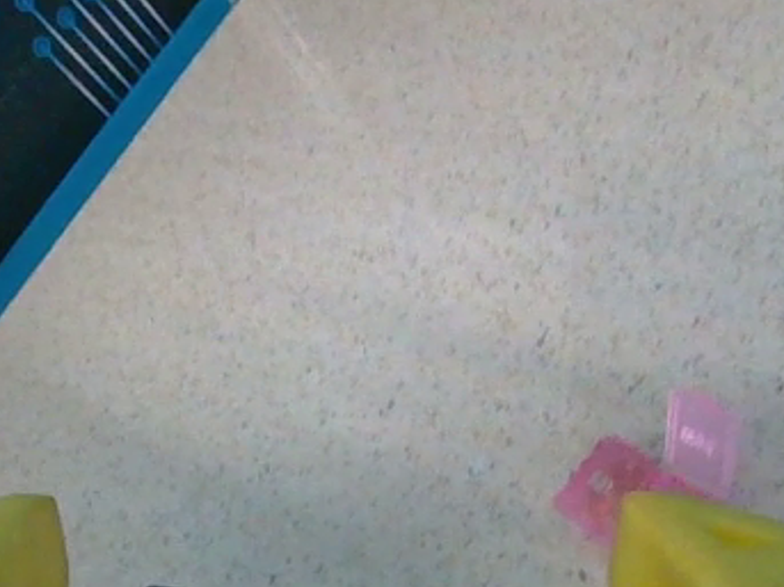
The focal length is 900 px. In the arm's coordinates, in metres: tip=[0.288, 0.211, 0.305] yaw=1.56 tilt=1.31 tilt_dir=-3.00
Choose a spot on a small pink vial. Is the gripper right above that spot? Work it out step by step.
Small pink vial: pixel (700, 441)
Spot straight below the gripper: below the picture
Error right in the picture ≈ 0.018 m
Error up in the picture ≈ 0.140 m
Picture right, in the arm's axes = (cos(yaw), sin(yaw)) = (cos(1.56), sin(1.56)) = (0.011, 1.000)
Picture up, in the arm's axes = (-sin(yaw), cos(yaw)) = (-1.000, 0.011)
Move = error right * picture right + error up * picture up = 0.018 * (0.011, 1.000) + 0.140 * (-1.000, 0.011) = (-0.140, 0.020) m
Goal = tip + move = (0.288, 0.211) + (-0.140, 0.020) = (0.148, 0.231) m
Distance to move = sqrt((-0.140)^2 + 0.020^2) = 0.141 m
Lined up (within 0.02 m)? 0.141 >= 0.02, so no
